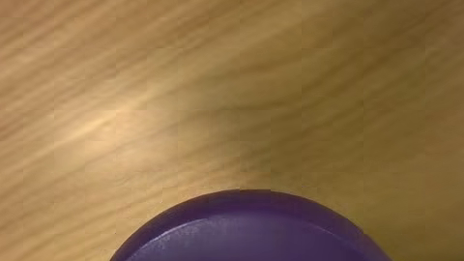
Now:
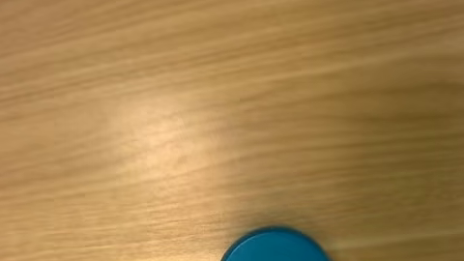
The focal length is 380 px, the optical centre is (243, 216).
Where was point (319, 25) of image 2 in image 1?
[55, 86]
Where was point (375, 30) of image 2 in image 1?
[113, 74]
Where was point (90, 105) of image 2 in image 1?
out of view
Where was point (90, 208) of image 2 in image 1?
out of view
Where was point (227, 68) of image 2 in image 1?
out of view
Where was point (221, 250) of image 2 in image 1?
out of view
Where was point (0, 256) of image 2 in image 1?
out of view
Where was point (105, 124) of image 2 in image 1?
out of view
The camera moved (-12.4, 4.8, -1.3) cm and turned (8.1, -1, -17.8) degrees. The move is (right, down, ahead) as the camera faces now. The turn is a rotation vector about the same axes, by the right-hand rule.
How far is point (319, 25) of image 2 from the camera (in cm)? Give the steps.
Same point in image 1: (55, 86)
Lens distortion: small
With the camera's turn undone = (55, 86) rotated by (-8.1, 1, 17.8) degrees = (109, 97)
Parallax in x = 109 − 319 = -210 px
Pixels from centre = 109 − 243 = -134 px
Depth = (focal length × move right − pixels from centre × move ahead) / parallax = (380 × (-12.4) − (-134) × (-1.3)) / (-210) = (-4712 − 174.2) / (-210) = -4886.2 / (-210) = 23.3 cm
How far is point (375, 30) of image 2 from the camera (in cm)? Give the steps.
Same point in image 1: (113, 74)
Lens distortion: small
With the camera's turn undone = (113, 74) rotated by (-8.1, 1, 17.8) degrees = (165, 103)
Parallax in x = 165 − 375 = -210 px
Pixels from centre = 165 − 243 = -78 px
Depth = (focal length × move right − pixels from centre × move ahead) / parallax = (380 × (-12.4) − (-78) × (-1.3)) / (-210) = (-4712 − 101.4) / (-210) = -4813.4 / (-210) = 22.9 cm
